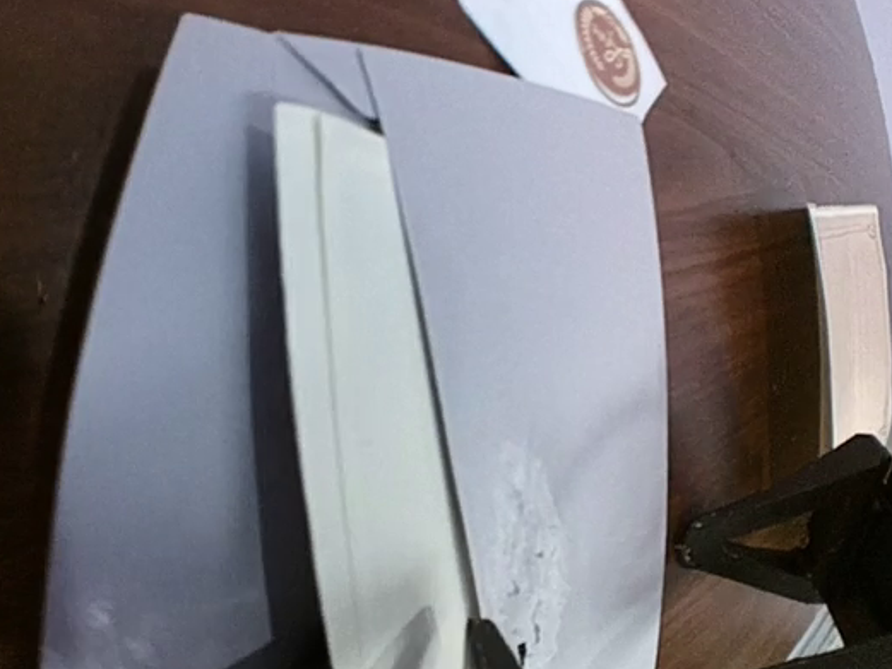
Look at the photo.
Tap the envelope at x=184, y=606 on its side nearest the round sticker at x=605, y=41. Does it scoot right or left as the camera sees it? Left.
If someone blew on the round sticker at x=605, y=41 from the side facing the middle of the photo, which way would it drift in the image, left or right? Right.
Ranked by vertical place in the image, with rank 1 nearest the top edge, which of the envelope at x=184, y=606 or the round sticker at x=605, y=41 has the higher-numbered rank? The envelope.
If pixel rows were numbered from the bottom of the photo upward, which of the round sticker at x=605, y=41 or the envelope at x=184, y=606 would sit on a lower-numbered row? The envelope.
